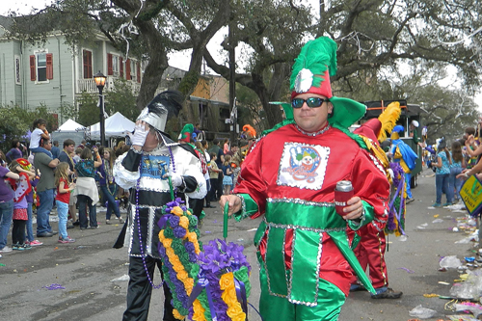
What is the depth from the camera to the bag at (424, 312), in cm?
483.8
